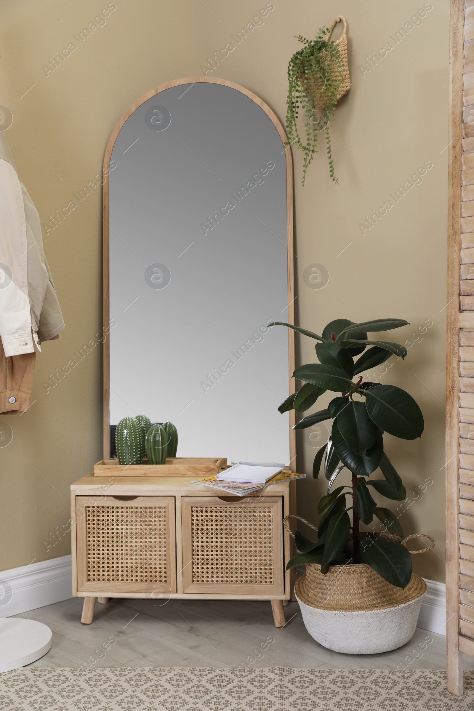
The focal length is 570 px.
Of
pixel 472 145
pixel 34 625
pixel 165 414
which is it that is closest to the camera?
pixel 472 145

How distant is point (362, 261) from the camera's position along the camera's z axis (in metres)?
2.22

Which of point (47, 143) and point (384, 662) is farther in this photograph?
point (47, 143)

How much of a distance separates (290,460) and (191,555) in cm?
57

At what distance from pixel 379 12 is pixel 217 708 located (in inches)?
94.3

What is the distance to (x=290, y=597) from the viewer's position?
7.33 ft

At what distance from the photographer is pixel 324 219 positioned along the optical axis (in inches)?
92.9

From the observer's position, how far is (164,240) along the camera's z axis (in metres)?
2.48

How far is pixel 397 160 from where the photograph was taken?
2092mm

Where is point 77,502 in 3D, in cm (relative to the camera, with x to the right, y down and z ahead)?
(-59, 54, 208)

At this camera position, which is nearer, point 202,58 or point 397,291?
point 397,291

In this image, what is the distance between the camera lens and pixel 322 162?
93.1 inches

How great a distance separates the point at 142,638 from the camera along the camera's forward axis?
6.48 ft

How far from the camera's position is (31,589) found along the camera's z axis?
225 centimetres

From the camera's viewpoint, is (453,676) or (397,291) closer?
(453,676)

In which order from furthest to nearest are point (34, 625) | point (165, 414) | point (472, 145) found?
1. point (165, 414)
2. point (34, 625)
3. point (472, 145)

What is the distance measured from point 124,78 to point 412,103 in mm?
1329

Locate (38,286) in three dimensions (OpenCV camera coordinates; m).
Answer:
(-0.67, -0.23, 1.90)

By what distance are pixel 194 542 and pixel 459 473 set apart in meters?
0.96

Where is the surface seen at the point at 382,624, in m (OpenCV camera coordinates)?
(0.46, 0.85, 1.80)

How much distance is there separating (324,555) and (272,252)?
1249 millimetres

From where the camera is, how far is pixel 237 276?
8.00 ft

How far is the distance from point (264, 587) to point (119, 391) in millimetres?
1013
